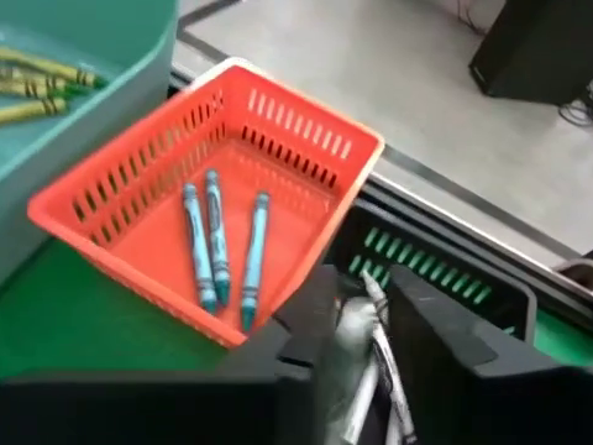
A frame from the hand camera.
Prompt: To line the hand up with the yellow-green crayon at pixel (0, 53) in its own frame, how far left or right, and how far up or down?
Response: Left: 23.4cm and up: 6.5cm

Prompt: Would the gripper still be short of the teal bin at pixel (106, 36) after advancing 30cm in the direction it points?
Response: No

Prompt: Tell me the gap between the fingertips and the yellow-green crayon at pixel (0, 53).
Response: Around 31.1cm

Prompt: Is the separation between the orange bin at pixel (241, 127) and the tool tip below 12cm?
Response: No

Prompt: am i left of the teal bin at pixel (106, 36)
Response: No

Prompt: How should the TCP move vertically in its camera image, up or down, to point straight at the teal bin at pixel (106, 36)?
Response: Up

